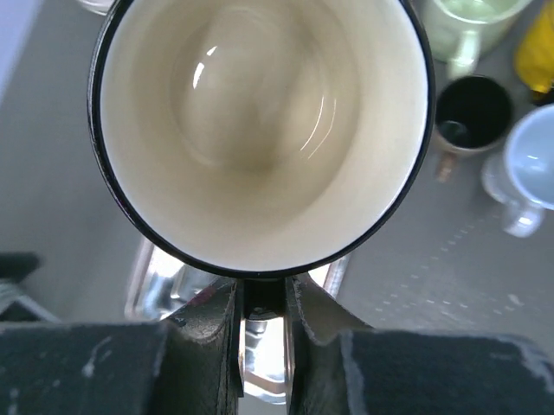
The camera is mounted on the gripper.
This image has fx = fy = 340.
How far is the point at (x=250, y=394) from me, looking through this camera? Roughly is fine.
About 412 mm.
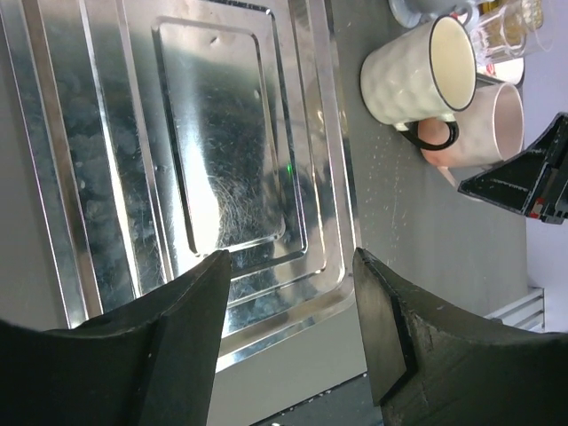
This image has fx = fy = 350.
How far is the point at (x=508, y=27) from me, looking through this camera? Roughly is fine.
About 478 mm.
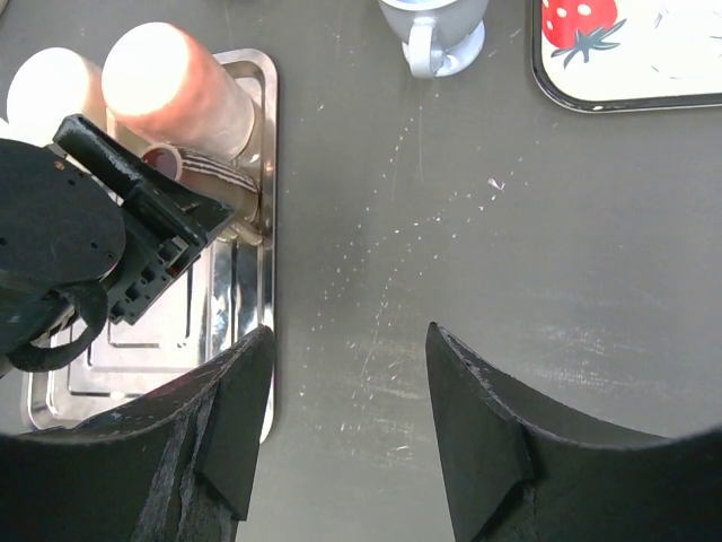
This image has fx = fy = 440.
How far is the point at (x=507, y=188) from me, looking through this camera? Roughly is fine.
About 330 mm.
